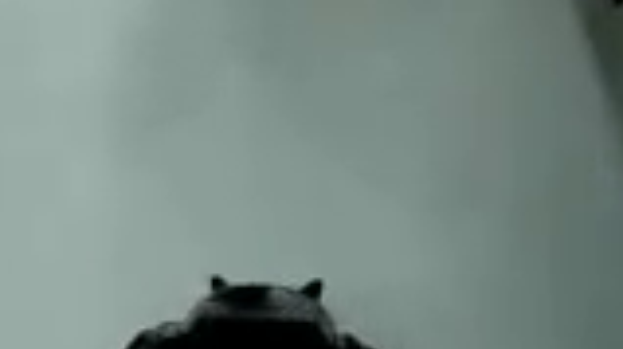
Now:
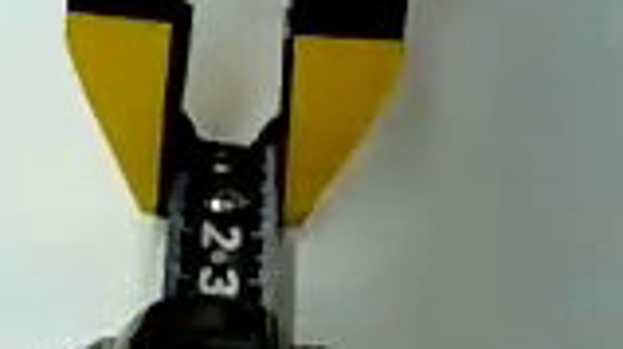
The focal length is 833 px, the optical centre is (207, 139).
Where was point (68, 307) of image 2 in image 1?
[120, 305]
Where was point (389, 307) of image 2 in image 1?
[410, 301]
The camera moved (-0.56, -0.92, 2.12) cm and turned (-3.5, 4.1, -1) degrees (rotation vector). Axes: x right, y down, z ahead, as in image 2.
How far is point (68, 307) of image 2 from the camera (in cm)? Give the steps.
Same point in image 1: (120, 305)
Lens distortion: small
Without the rotation = (120, 305) rotated by (3.5, -4.1, 1) degrees = (58, 252)
Disparity in y = 252 - 307 = -55 px
Pixels from centre = 252 - 139 = 113 px
Depth = (focal length * move down - pixels from centre * move ahead) / disparity = (833 * (-0.92) - 113 * 2.12) / (-55) = (-766.36 - 239.56) / (-55) = -1005.92 / (-55) = 18.3 cm
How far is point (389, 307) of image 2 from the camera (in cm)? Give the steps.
Same point in image 1: (410, 301)
Lens distortion: too large to triangulate
Depth: about 17.5 cm
